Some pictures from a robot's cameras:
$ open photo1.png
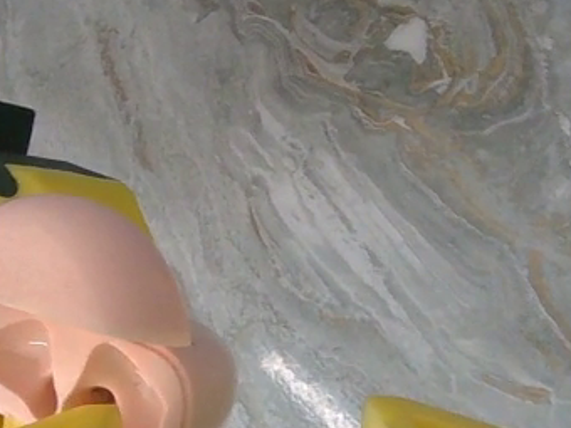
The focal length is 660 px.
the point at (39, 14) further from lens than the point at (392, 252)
Yes
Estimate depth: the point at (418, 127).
28.1 centimeters
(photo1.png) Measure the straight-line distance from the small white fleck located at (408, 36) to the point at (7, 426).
23.3 centimeters
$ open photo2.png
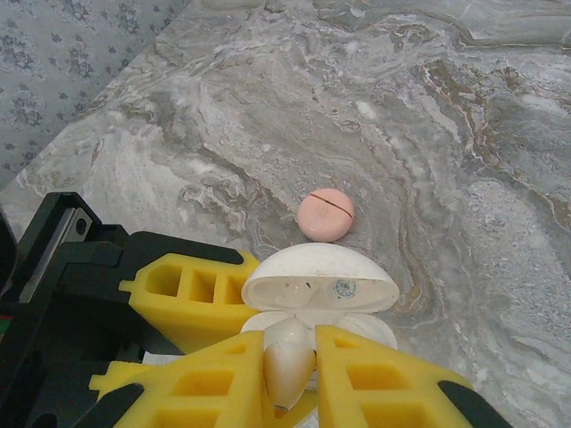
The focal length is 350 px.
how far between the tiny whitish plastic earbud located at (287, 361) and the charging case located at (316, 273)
2.6 centimeters
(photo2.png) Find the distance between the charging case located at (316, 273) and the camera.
10.0 centimeters
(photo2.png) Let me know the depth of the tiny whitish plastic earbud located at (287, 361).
8.3 centimeters
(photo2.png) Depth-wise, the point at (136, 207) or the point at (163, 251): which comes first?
The point at (163, 251)
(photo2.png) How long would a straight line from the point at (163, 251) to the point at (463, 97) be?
33.1 centimeters
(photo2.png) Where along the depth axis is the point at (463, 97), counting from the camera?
33.7 centimeters
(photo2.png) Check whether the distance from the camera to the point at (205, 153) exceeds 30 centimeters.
Yes
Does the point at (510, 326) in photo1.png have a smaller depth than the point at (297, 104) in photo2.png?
Yes
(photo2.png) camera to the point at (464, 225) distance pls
27.6 centimeters
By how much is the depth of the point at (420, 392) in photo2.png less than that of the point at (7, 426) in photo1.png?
5.7 centimeters
